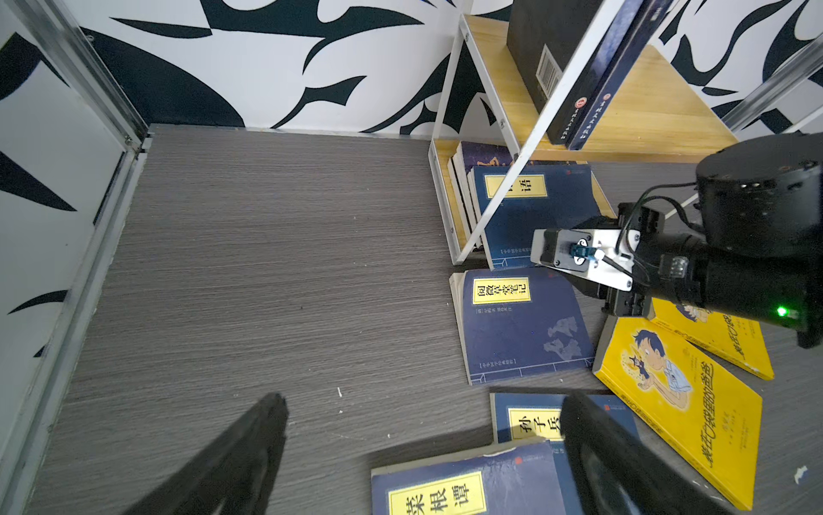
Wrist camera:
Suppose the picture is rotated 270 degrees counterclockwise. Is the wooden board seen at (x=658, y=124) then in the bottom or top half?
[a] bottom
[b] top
a
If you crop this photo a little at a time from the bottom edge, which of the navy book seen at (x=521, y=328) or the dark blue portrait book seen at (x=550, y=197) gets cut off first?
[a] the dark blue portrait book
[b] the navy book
b
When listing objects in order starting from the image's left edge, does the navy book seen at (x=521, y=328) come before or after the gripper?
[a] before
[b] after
b
